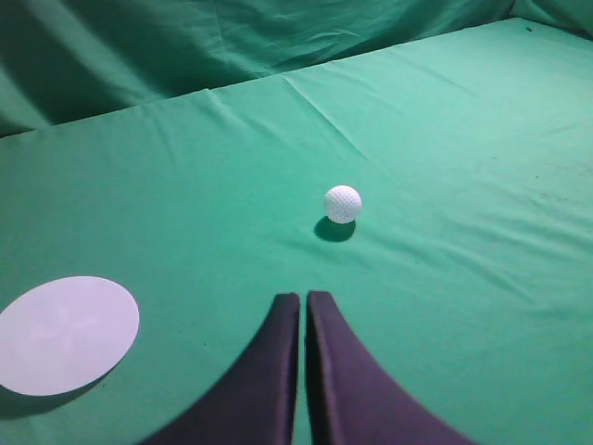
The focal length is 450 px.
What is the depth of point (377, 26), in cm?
86.0
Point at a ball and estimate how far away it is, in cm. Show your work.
Location: (343, 203)
Edges: (343, 185), (343, 223)
Apparent span = 223 − 185 = 38 px
True span ≈ 3.9 cm
Distance from the camera = focal length × true span ÷ apparent span = 450 × 3.9 ÷ 38 = 46.2 cm
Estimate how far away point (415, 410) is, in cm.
6.9
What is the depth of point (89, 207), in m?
0.528
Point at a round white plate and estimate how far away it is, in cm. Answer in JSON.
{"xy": [70, 328], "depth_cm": 39.1}
